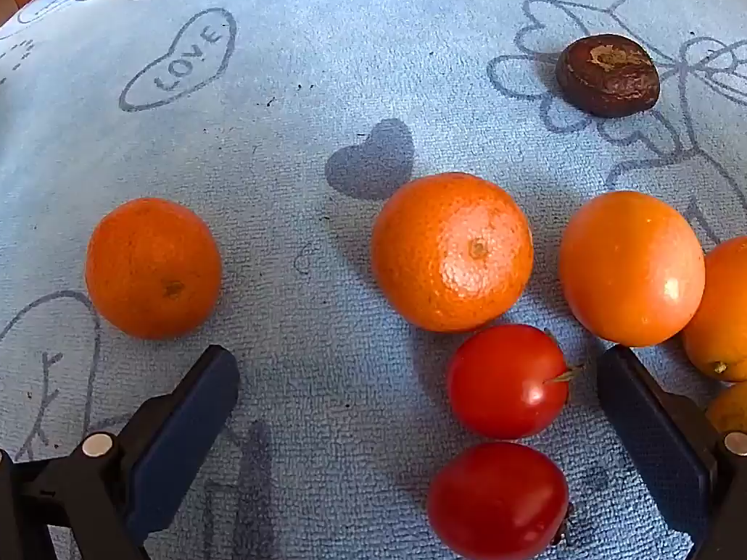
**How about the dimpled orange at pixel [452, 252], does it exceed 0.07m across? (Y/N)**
N

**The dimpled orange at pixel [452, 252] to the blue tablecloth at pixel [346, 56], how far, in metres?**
0.126m

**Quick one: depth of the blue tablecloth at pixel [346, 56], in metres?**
0.184m

